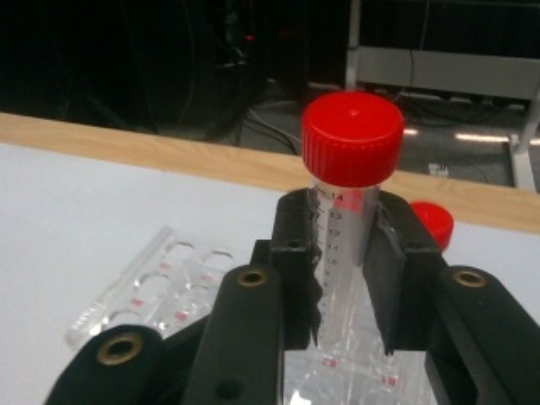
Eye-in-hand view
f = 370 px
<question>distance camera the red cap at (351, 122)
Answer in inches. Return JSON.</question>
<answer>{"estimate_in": 2.5}</answer>
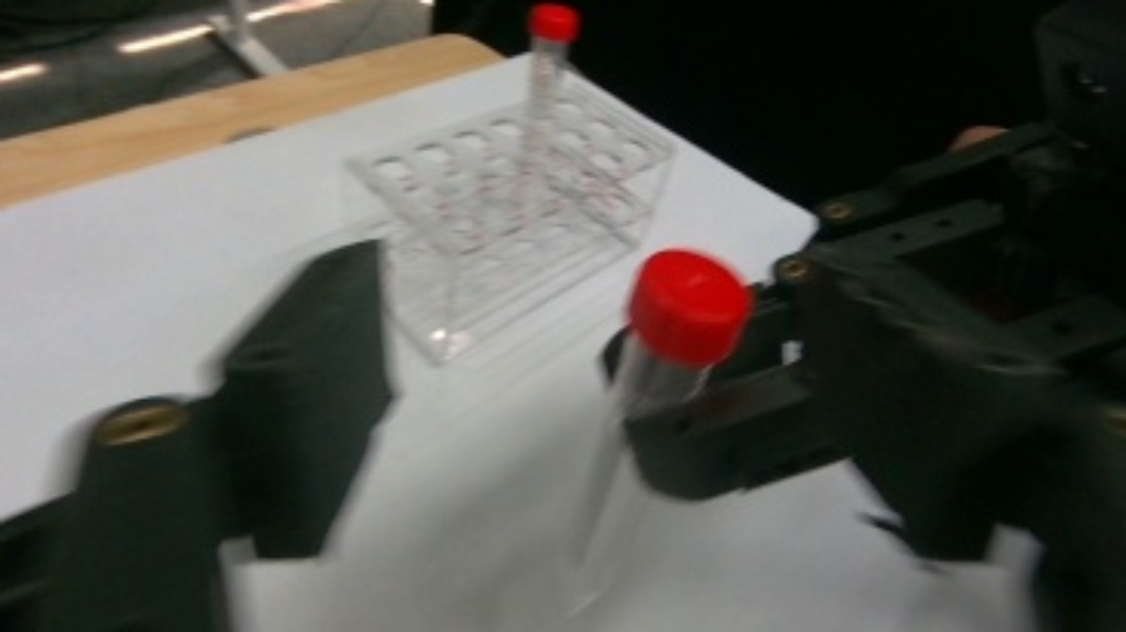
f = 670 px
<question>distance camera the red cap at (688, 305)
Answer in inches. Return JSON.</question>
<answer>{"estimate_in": 4.5}</answer>
